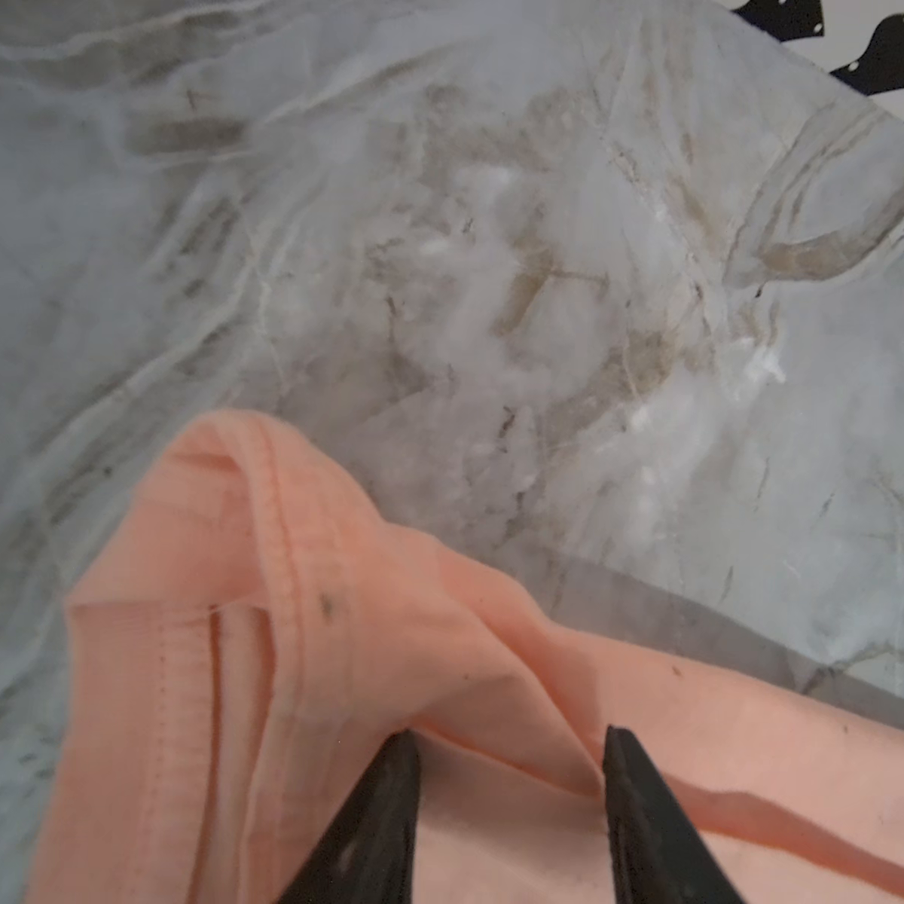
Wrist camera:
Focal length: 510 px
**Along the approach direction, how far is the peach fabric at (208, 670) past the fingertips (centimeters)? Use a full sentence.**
The peach fabric at (208, 670) lies ahead of the gripper tips, along the gripper axis, by 1.0 cm.

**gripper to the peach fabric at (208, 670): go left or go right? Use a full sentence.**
To bring the tool in line with the peach fabric at (208, 670), nudge it left.

